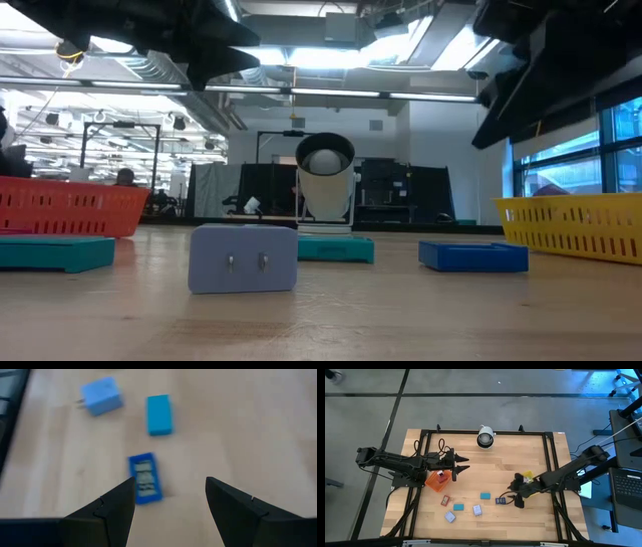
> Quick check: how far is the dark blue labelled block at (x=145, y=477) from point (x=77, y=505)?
~0.10 meters
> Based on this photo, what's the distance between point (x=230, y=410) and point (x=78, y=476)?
~0.24 meters
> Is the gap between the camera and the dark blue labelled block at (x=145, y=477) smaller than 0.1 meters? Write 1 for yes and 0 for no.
0
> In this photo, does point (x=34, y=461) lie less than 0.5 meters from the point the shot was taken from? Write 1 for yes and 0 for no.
1
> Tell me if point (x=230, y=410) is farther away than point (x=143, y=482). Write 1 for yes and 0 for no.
1
